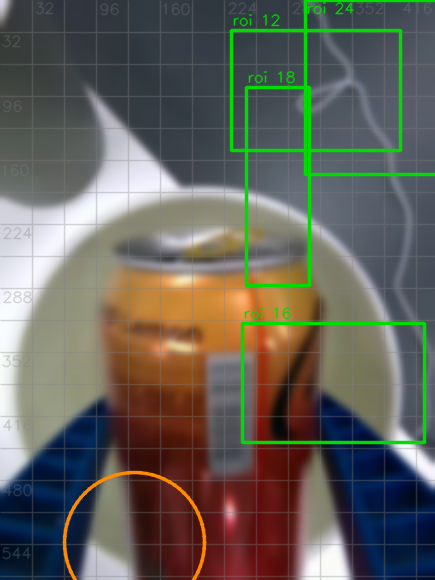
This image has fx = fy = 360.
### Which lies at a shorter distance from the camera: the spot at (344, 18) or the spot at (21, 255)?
The nearer one is the spot at (21, 255).

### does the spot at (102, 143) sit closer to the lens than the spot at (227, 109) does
yes

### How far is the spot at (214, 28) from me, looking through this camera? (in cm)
Looks like 53.0 cm.

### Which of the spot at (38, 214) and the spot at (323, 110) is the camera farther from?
The spot at (323, 110) is further.

